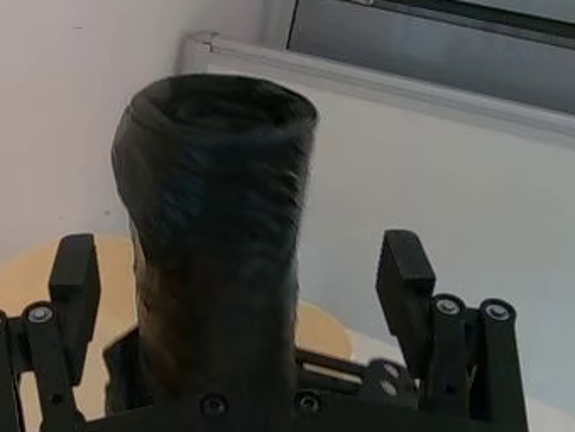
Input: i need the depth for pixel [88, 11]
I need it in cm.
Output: 52.5cm
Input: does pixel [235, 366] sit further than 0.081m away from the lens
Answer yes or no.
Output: yes
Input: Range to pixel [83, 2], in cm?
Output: 51.6cm
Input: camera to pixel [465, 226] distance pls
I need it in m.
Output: 0.716m
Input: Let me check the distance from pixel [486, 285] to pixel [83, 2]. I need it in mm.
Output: 496mm
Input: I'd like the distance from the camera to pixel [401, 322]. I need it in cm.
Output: 16.9cm
